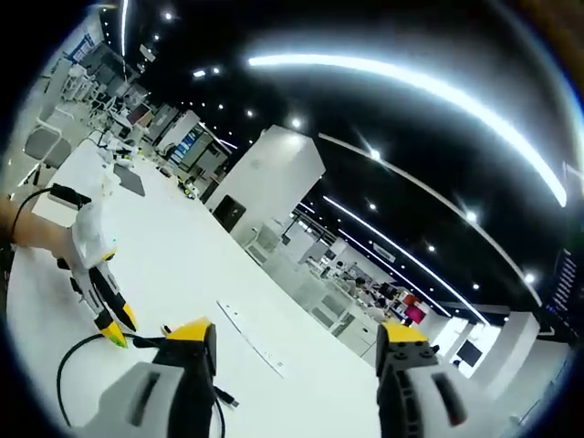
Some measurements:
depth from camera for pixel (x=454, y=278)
Roughly 367.8 cm from the viewpoint.

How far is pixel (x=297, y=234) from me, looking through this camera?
Depth: 275.2 cm.

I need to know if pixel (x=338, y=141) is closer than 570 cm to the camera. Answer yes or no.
yes

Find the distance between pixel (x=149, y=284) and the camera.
Depth: 34.7 cm.

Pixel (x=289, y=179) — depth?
That's 334.7 cm.

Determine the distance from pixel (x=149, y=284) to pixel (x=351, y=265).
It's about 563.0 cm.

